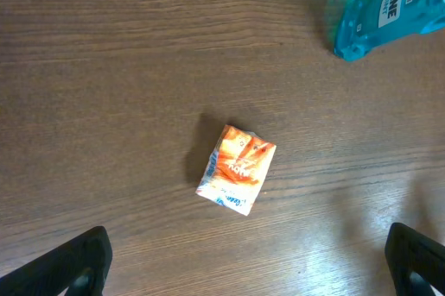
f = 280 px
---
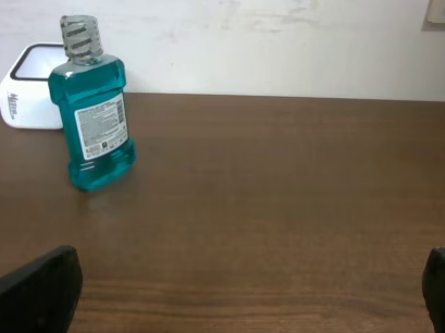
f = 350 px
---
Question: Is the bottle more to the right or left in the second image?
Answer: left

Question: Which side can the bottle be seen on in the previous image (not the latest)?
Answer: right

